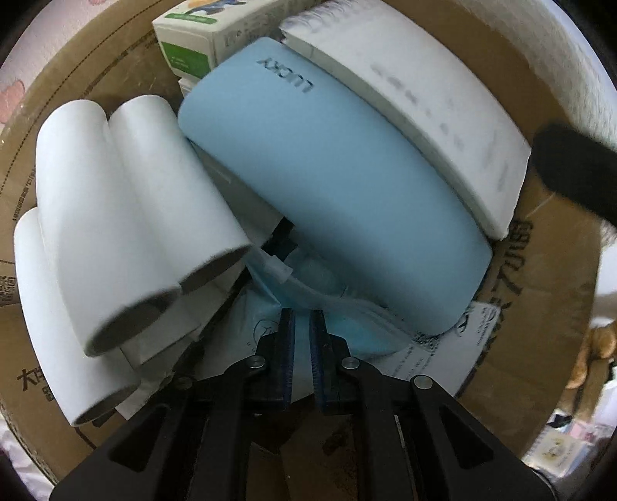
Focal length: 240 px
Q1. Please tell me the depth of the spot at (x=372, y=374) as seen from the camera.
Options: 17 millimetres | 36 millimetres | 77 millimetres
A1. 77 millimetres

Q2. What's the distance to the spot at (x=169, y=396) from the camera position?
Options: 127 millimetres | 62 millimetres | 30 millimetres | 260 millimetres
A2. 62 millimetres

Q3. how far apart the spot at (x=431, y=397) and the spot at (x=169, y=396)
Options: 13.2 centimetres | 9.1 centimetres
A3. 9.1 centimetres

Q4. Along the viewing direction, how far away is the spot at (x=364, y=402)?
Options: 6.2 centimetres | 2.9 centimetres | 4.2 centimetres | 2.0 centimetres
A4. 6.2 centimetres

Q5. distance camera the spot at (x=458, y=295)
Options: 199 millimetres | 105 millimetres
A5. 105 millimetres

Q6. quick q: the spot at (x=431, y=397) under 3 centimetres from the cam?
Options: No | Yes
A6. No

